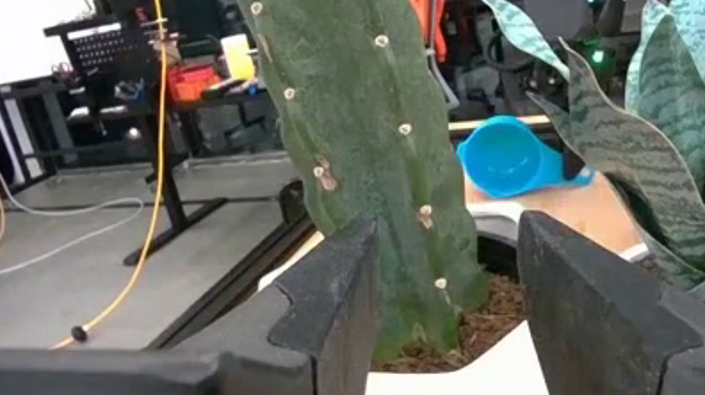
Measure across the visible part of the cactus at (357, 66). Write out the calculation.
Actual size ≈ 5.7 cm
Opposite edges: (269, 95), (423, 46)
Apparent size = √((423 − 269)² + (95 − 46)²) = 162 px
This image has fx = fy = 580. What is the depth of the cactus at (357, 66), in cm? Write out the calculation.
Distance from the camera = focal length × actual size ÷ apparent size = 580 × 5.7 ÷ 162 = 20.4 cm
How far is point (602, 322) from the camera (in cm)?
7.1
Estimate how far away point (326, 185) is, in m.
0.20
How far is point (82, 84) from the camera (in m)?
2.36
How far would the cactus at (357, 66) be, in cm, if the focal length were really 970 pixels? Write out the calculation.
Distance from the camera = focal length × actual size ÷ apparent size = 970 × 5.7 ÷ 162 = 34.1 cm
